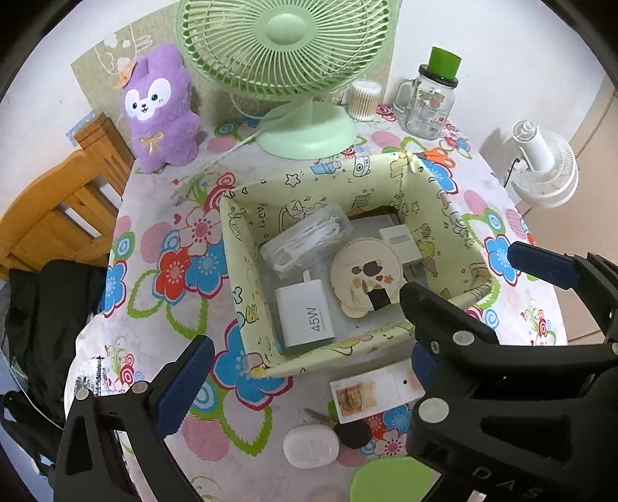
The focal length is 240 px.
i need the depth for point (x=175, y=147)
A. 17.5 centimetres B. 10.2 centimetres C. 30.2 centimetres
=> C
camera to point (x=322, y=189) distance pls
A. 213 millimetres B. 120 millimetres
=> A
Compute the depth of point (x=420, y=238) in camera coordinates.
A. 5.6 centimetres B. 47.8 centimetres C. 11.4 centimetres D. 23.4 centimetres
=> D
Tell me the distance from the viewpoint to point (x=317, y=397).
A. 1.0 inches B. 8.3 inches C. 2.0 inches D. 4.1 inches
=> B
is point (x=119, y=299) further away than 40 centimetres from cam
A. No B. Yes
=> A
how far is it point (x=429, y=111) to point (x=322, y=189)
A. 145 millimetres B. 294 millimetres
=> B
